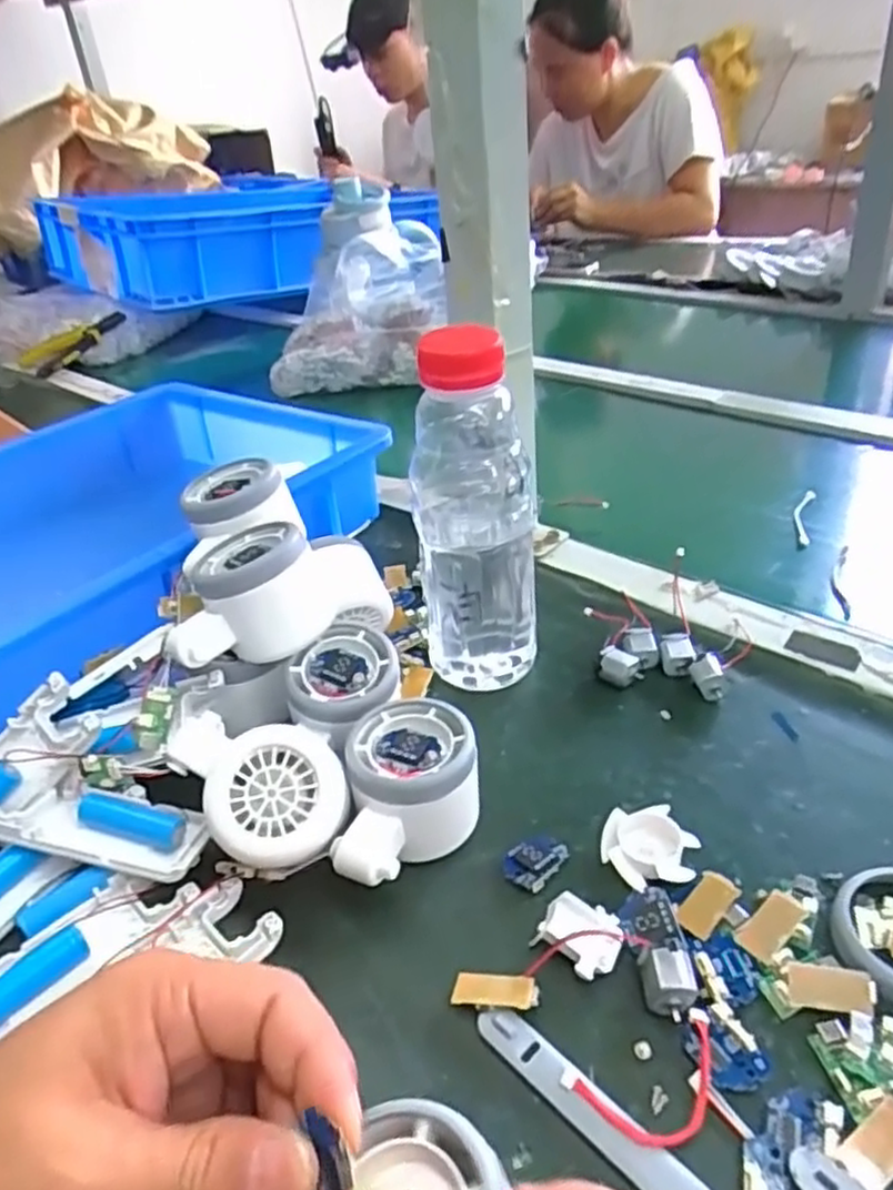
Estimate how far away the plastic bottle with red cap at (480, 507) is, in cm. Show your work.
Endpoints: (457, 325), (487, 691)
Actual size ≈ 19.9 cm
Size in pixels = √((487 − 457)² + (691 − 325)²) = 367 px
Focal length ≈ 780 px
Distance from the camera = focal length × actual size / size in pixels = 780 × 19.9 / 367 = 42.3 cm
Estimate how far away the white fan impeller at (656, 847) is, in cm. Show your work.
Endpoints: (600, 847), (700, 847)
Actual size ≈ 4.5 cm
Size in pixels = 700 − 600 = 100 px
Distance from the camera = focal length × actual size / size in pixels = 780 × 4.5 / 100 = 35.1 cm
